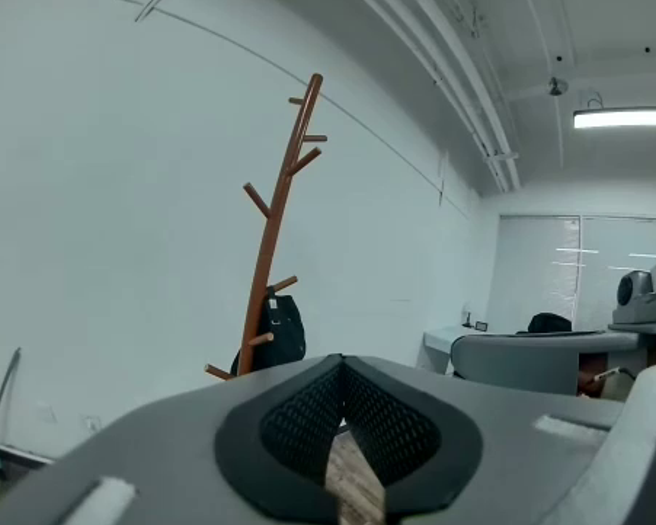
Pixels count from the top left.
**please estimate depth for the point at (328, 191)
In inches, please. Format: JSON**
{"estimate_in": 43.6}

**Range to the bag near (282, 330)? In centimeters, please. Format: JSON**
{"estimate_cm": 47.9}

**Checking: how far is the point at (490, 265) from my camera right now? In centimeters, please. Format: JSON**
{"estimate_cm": 245.7}

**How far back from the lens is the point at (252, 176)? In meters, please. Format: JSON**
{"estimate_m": 0.868}

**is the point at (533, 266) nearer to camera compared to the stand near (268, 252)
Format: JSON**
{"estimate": false}

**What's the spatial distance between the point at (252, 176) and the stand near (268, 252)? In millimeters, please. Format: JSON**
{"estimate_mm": 563}

